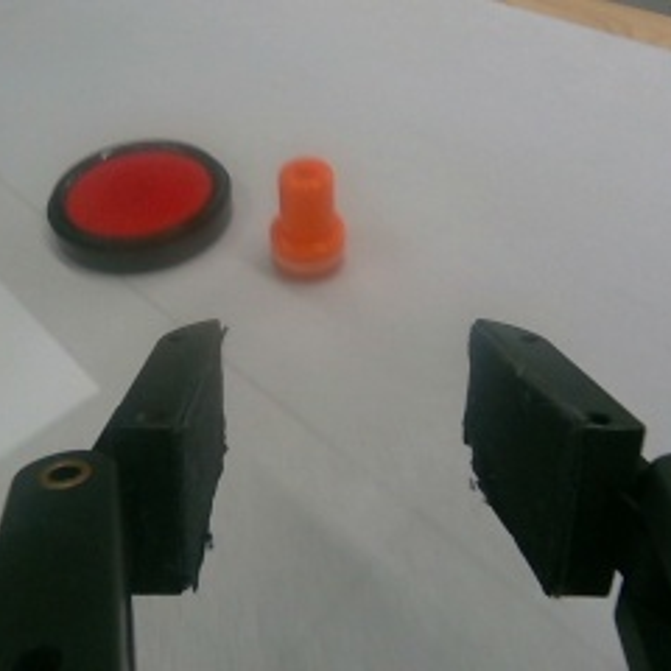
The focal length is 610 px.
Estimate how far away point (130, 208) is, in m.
0.225
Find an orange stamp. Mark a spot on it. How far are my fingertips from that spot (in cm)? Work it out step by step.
Where the fingertips would meet: pixel (340, 370), depth ~ 11.2 cm
Orange stamp: pixel (308, 213), depth ~ 19.9 cm
Ahead = object depth - fingertip depth = 19.9 - 11.2 = 8.7 cm
Right of the fingertips ~ -0.3 cm
Down from the fingertips ~ -4.6 cm
Distance = sqrt(ahead**2 + right**2 + down**2) = sqrt(8.7**2 + (-0.3)**2 + (-4.6)**2) = 9.8 cm
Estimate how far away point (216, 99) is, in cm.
30.2
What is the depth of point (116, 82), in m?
0.319
